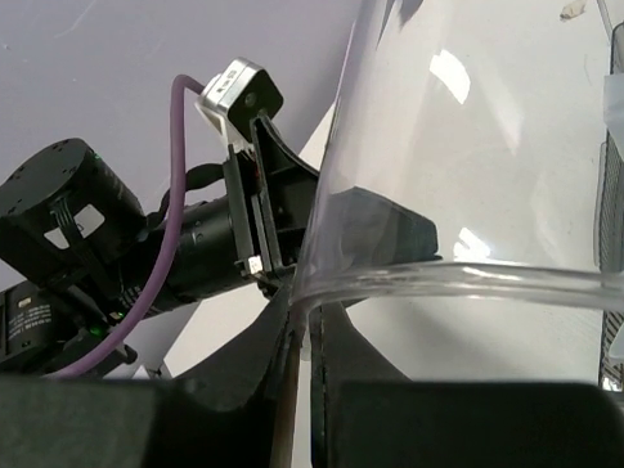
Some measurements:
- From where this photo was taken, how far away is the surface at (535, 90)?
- Roughly 20.1 in
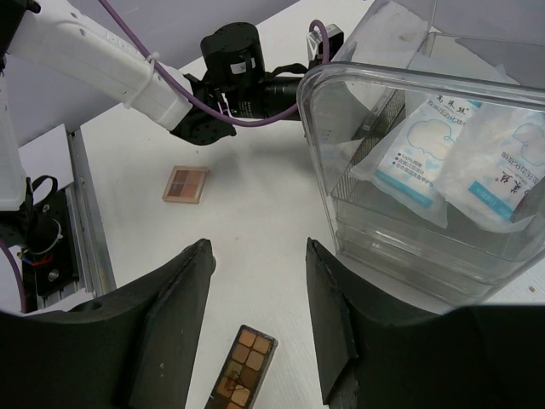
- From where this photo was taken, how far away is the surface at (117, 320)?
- Roughly 2.4 in
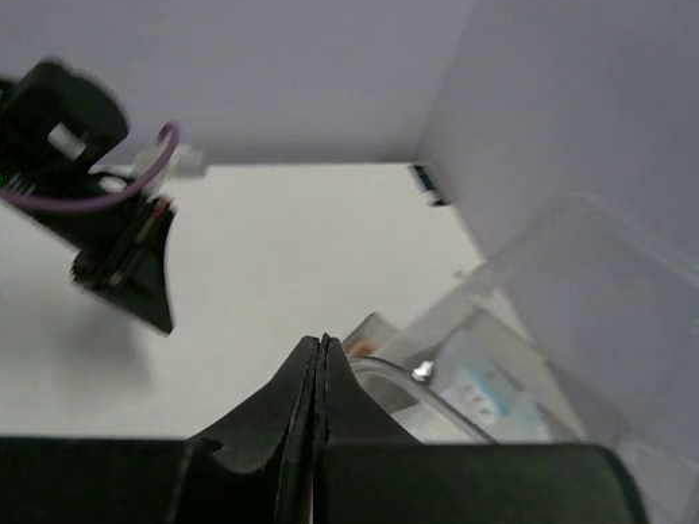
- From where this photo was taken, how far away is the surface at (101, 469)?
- Roughly 1.3 in
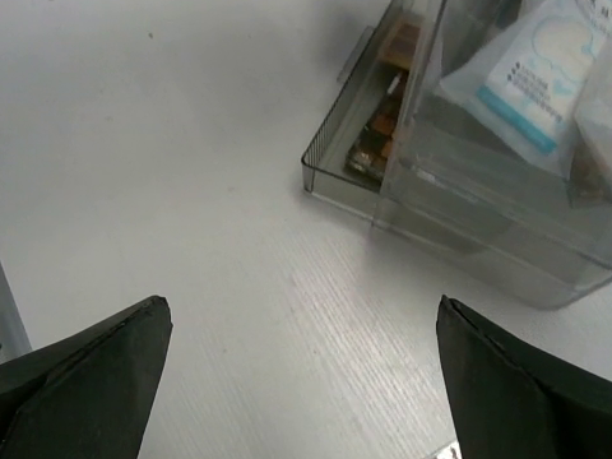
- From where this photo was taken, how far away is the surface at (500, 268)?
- Roughly 15.0 in
